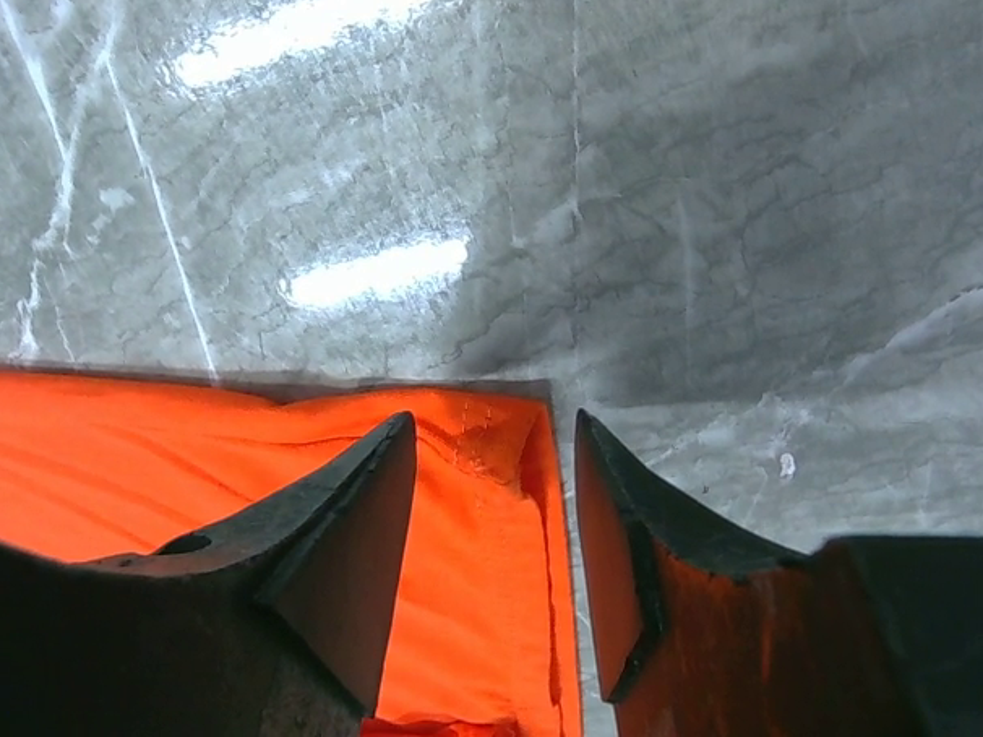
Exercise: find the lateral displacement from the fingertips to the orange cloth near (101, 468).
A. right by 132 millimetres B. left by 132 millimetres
B
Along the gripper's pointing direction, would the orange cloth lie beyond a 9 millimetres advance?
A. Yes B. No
A
